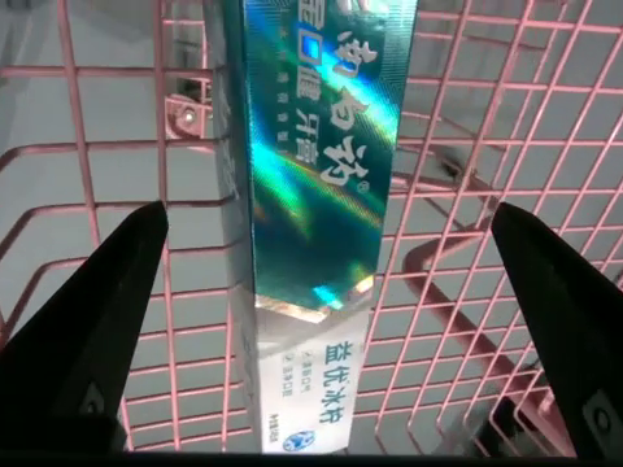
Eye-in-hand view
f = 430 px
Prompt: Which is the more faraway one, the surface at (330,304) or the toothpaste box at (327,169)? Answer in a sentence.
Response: It's the surface at (330,304).

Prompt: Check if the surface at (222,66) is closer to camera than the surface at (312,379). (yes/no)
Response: yes

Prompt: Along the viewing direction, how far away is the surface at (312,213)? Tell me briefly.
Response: About 11.1 centimetres.

